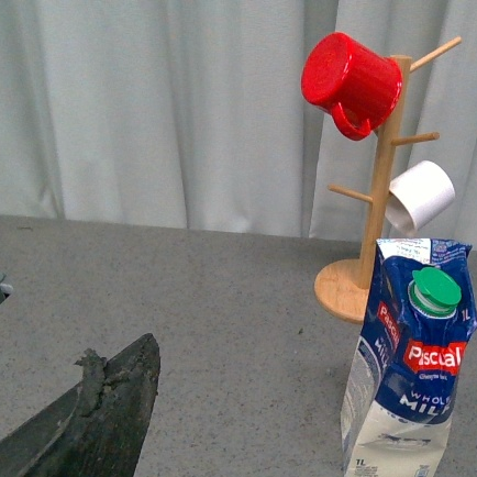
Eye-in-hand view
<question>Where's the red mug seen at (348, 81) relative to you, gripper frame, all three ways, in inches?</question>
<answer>1.4 to the right / 0.7 up / 13.3 forward</answer>
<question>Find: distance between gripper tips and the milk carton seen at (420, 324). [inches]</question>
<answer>7.1</answer>
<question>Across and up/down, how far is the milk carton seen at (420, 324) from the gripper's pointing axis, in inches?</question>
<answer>2.6 to the right / 3.8 down</answer>
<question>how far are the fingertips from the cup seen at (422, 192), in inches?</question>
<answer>17.3</answer>
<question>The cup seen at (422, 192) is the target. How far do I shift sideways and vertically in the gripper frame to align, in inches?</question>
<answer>5.2 to the right / 4.3 down</answer>
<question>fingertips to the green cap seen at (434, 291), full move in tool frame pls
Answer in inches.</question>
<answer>2.9 to the right / 3.2 down / 5.9 forward</answer>
